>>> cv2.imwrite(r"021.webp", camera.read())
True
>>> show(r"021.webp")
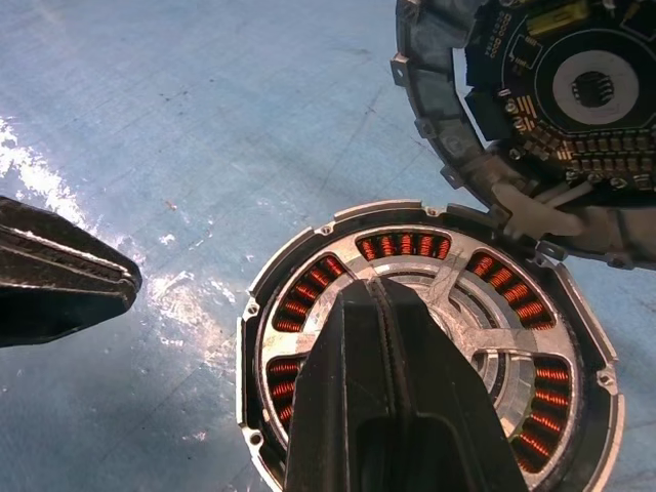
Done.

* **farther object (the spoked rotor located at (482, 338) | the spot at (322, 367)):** the spoked rotor located at (482, 338)
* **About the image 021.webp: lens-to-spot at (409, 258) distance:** 12 cm
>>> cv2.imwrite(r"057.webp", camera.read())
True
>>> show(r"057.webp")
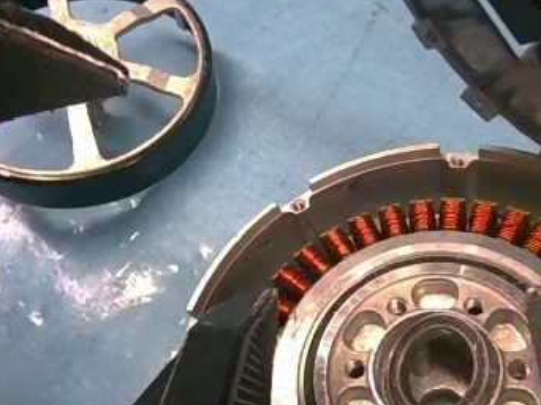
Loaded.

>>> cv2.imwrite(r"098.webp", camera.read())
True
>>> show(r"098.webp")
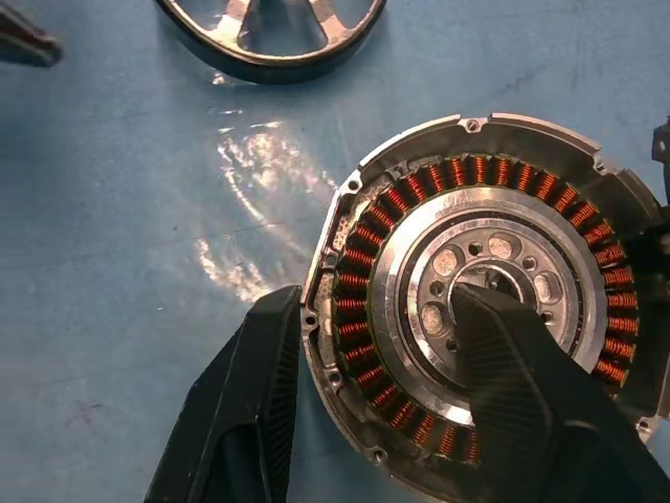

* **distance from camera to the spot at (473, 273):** 11 cm
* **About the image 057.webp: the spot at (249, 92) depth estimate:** 21 cm
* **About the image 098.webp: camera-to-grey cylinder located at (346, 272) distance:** 11 cm
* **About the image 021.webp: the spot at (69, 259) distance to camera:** 8 cm
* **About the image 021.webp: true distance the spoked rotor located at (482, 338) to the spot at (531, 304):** 2 cm
